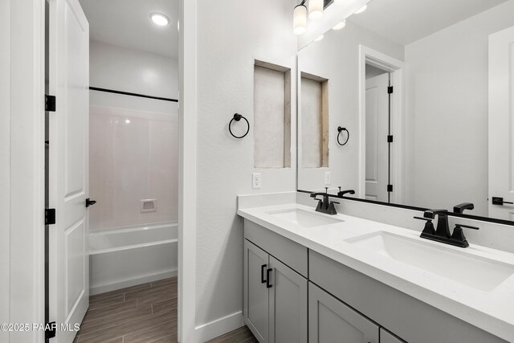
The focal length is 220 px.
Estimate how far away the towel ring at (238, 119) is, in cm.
151.6
